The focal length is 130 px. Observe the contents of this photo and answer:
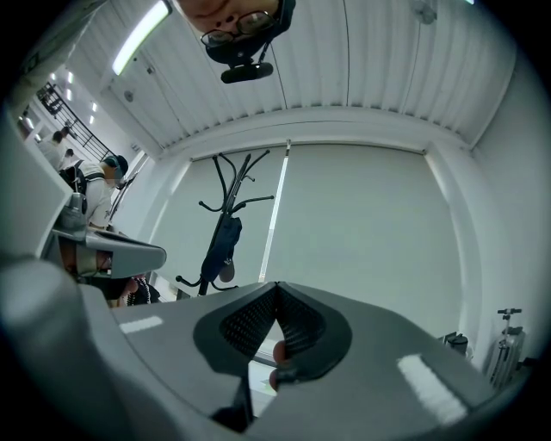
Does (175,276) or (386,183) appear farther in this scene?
(175,276)

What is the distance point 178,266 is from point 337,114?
7.820 feet

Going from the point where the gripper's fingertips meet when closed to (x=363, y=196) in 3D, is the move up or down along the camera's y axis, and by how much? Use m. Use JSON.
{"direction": "up", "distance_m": 0.247}

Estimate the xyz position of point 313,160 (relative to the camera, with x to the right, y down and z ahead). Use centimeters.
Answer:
(39.1, -62.2, 127.2)

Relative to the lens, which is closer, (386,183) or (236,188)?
(236,188)

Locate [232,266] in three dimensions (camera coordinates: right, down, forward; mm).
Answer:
(-206, 217, 559)

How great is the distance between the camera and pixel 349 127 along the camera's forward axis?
1164 millimetres

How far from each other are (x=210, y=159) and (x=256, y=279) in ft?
6.16

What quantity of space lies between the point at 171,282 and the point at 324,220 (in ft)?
5.35

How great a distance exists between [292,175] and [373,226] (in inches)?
33.95

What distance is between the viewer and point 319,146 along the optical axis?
4.422 feet

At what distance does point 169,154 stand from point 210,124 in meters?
1.23

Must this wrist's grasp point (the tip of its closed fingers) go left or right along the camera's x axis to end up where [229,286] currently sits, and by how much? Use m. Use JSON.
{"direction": "left", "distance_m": 0.370}

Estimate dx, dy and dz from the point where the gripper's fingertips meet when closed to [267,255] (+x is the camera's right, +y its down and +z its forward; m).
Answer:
(-0.066, 0.224, 0.869)

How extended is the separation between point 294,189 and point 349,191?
0.48m

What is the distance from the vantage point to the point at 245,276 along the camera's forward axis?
3.088 ft

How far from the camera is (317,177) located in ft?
3.85

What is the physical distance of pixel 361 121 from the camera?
1.09 metres

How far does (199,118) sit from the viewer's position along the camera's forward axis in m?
1.52

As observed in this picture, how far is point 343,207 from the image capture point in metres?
0.99

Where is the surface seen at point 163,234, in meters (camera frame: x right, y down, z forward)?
(-1.515, 0.204, 1.397)

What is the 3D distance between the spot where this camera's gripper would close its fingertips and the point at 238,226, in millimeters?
449

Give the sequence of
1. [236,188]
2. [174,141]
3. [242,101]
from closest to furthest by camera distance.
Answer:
[236,188] → [242,101] → [174,141]

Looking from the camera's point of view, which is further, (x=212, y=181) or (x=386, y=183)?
(x=212, y=181)

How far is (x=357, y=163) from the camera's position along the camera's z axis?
1136 mm

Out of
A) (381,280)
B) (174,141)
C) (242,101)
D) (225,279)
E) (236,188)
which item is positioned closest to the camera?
(225,279)

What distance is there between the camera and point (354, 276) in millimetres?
764
